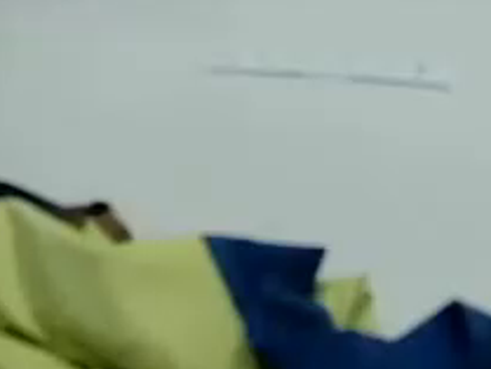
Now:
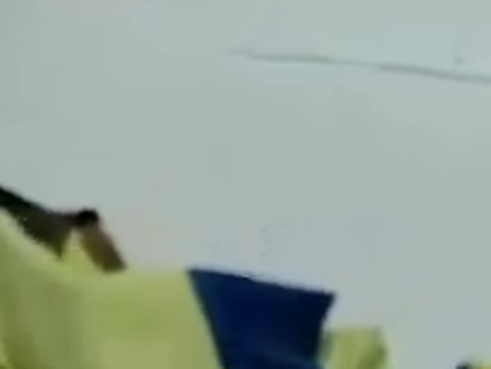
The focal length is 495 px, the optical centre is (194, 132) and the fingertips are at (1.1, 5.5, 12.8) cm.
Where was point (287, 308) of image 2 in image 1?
[287, 261]
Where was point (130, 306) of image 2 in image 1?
[154, 267]
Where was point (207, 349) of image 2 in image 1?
[224, 295]
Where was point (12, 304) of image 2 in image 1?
[42, 279]
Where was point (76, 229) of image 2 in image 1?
[91, 217]
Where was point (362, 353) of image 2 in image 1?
[353, 298]
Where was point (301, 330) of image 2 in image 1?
[301, 276]
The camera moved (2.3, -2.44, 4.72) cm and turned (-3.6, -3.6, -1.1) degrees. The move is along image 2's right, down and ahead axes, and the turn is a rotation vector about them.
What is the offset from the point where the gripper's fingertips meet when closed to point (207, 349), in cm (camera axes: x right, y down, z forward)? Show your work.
In image 1: (224, 295)
Lens distortion: too large to triangulate
Depth ≈ 20.3 cm
Right of the camera ≈ 0.6 cm
Down from the camera ≈ 9.5 cm
From the fingertips = (right, down, depth) - fingertips = (0.6, 9.5, 20.3) - (1.1, 5.5, 12.8) = (-0.5, 4.0, 7.5) cm
Between the fingers? no
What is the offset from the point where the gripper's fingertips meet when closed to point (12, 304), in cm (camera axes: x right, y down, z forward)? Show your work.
In image 1: (42, 279)
Lens distortion: too large to triangulate
Depth ≈ 23.5 cm
Right of the camera ≈ -9.4 cm
Down from the camera ≈ 8.9 cm
From the fingertips = (right, down, depth) - fingertips = (-9.4, 8.9, 23.5) - (1.1, 5.5, 12.8) = (-10.5, 3.4, 10.7) cm
Between the fingers? no
